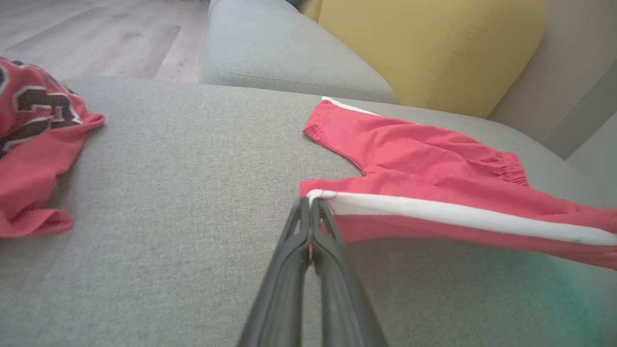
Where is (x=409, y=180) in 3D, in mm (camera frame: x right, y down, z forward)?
(116, -4, 271)

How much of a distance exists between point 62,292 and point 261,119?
10.13 inches

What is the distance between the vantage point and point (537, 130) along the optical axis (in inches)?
26.44

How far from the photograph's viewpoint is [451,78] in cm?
64.4

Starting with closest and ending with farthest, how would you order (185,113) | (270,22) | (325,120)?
1. (185,113)
2. (325,120)
3. (270,22)

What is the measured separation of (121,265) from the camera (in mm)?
156

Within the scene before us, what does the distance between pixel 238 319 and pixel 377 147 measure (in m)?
0.251

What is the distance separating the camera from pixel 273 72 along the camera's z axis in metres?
0.582

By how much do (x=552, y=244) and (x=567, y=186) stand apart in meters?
0.386

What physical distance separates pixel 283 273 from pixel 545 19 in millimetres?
976

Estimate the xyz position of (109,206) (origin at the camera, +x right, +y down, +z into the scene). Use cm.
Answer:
(-15.9, 1.8, 18.2)

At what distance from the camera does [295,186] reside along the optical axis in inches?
9.48

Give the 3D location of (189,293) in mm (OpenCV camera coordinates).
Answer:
(-80, 74, 156)

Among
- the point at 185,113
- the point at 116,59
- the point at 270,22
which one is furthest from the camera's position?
the point at 116,59

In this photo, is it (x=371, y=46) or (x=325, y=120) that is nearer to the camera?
(x=325, y=120)

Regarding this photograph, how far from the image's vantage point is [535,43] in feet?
2.039

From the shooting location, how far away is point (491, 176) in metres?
0.305

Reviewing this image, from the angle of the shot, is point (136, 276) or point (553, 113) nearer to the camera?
point (136, 276)

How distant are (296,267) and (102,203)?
19.8cm

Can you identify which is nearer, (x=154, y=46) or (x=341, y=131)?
(x=341, y=131)

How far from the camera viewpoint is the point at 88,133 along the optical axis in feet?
0.779

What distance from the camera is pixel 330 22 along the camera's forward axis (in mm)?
1267

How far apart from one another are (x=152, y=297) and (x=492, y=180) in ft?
1.157
